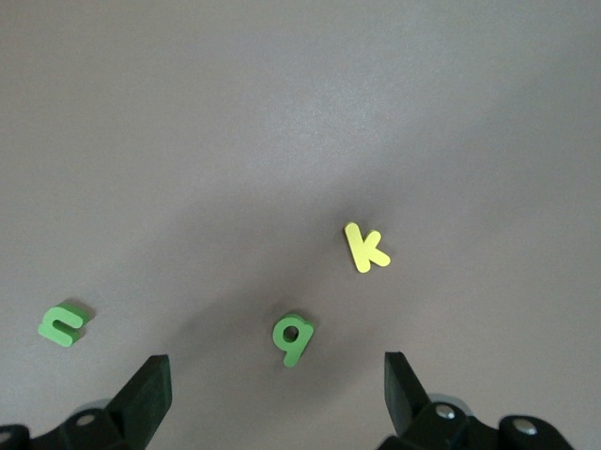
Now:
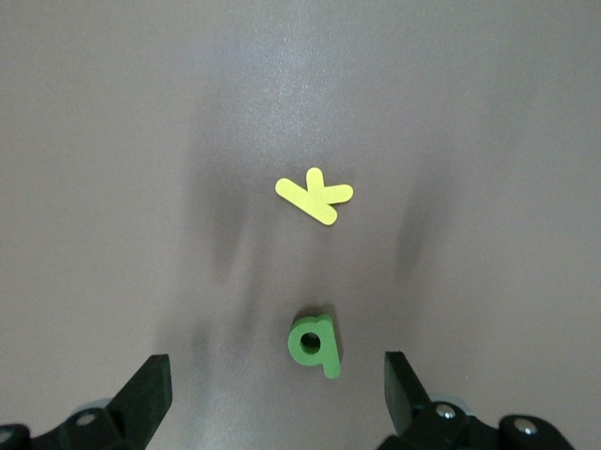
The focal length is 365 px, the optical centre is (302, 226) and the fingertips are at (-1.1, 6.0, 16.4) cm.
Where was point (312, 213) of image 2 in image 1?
[356, 257]
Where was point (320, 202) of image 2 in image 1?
[365, 255]
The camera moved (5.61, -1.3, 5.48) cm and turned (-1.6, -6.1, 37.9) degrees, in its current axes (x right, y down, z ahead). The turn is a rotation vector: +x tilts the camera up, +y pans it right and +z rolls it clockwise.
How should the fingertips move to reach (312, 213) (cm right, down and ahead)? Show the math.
Same point in image 1: (356, 257)
Lens distortion: small
Corrected for the turn = (356, 257) rotated by (1.6, 6.1, -37.9) degrees = (398, 195)
Shift in x = 398 - 312 = 86 px
Pixels from centre = 398 - 302 = 96 px
Depth = (focal length · move right - pixels from centre · move ahead) / shift = (365 · 5.61 - 96 · 5.48) / 86 = (2047.65 - 526.08) / 86 = 1521.57 / 86 = 17.7 cm
Right of the camera = (x - centre x) · depth / focal length = (312 - 302) · 17.7 / 365 = 0.5 cm
Down from the camera = (y - centre y) · depth / focal length = (213 - 226) · 17.7 / 365 = -0.6 cm
Offset = (right, down, depth) - fingertips = (0.5, -0.6, 17.7) - (-1.1, 6.0, 16.4) = (1.6, -6.6, 1.3) cm
Between the fingers? no
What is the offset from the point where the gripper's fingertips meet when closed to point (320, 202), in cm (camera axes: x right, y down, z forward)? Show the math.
Same point in image 1: (365, 255)
Lens distortion: small
Corrected for the turn = (365, 255) rotated by (1.6, 6.1, -37.9) degrees = (405, 188)
Shift in x = 405 - 320 = 85 px
Pixels from centre = 405 - 302 = 103 px
Depth = (focal length · move right - pixels from centre · move ahead) / shift = (365 · 5.61 - 103 · 5.48) / 85 = (2047.65 - 564.44) / 85 = 1483.21 / 85 = 17.4 cm
Right of the camera = (x - centre x) · depth / focal length = (320 - 302) · 17.4 / 365 = 0.9 cm
Down from the camera = (y - centre y) · depth / focal length = (202 - 226) · 17.4 / 365 = -1.1 cm
Offset = (right, down, depth) - fingertips = (0.9, -1.1, 17.4) - (-1.1, 6.0, 16.4) = (2.0, -7.1, 1.0) cm
Between the fingers? no
